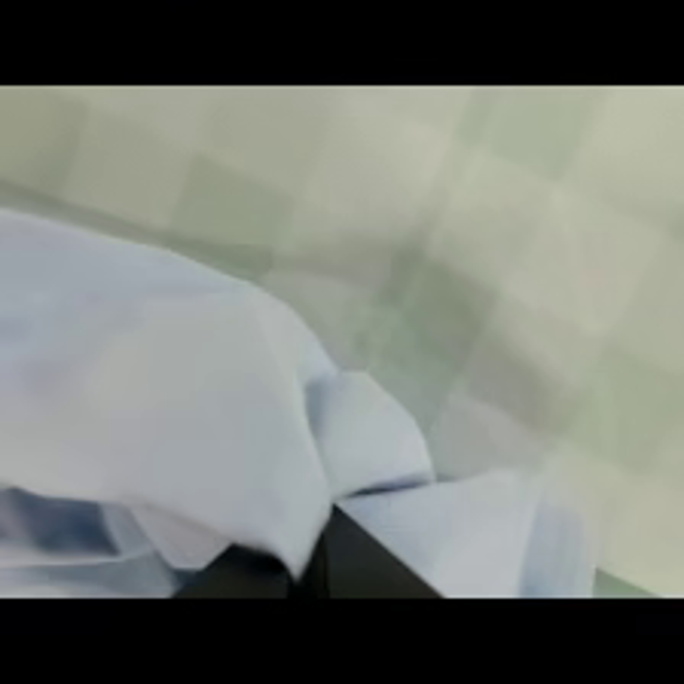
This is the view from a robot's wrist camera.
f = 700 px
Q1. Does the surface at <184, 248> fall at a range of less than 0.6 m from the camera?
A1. Yes

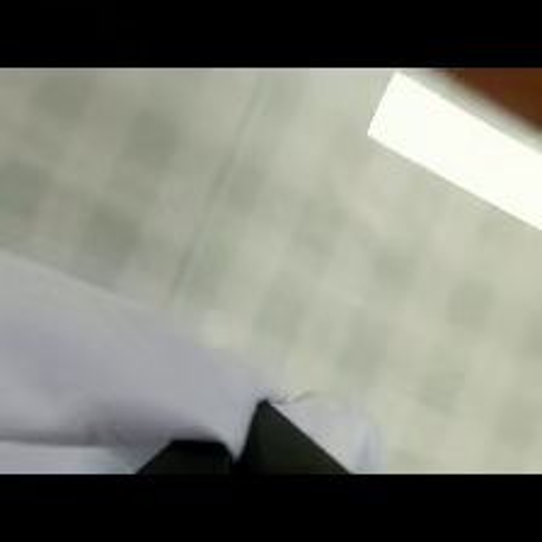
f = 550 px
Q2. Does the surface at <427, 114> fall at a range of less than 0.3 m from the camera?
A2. No

